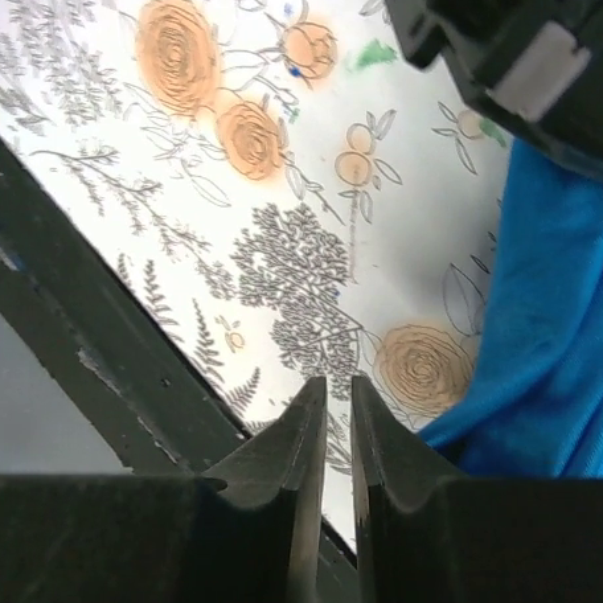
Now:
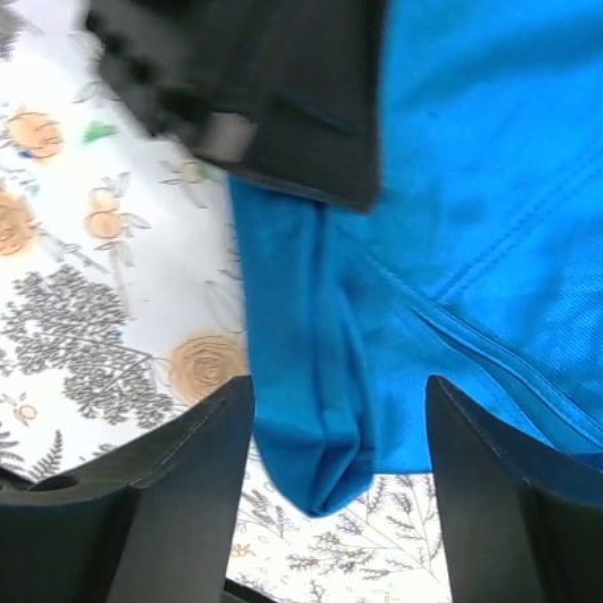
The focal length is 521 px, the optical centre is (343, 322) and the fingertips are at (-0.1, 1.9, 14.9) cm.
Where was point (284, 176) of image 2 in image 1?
[601, 154]
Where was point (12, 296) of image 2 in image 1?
[248, 224]
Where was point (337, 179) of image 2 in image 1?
out of view
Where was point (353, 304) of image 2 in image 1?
out of view
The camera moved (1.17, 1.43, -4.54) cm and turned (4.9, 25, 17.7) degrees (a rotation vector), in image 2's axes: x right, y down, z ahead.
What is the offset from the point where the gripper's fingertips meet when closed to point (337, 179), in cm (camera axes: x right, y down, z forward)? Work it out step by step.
Match in image 1: out of view, so can't triangulate
Estimated depth ≈ 17.0 cm
Right of the camera = (x - centre x) * depth / focal length = (337 - 343) * 17.0 / 521 = -0.2 cm
Down from the camera = (y - centre y) * depth / focal length = (179 - 322) * 17.0 / 521 = -4.7 cm
From the fingertips = (right, down, depth) - fingertips = (-0.2, -4.7, 17.0) - (-0.1, 1.9, 14.9) = (-0.1, -6.6, 2.1) cm
If I closed now, would that point be between the fingertips? no
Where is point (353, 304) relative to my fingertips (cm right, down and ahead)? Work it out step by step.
Match in image 1: out of view, so can't triangulate
Estimated depth ≈ 21.2 cm
Right of the camera = (x - centre x) * depth / focal length = (353 - 343) * 21.2 / 521 = 0.4 cm
Down from the camera = (y - centre y) * depth / focal length = (304 - 322) * 21.2 / 521 = -0.7 cm
From the fingertips = (right, down, depth) - fingertips = (0.4, -0.7, 21.2) - (-0.1, 1.9, 14.9) = (0.5, -2.6, 6.3) cm
If I closed now, would that point be between the fingertips? no
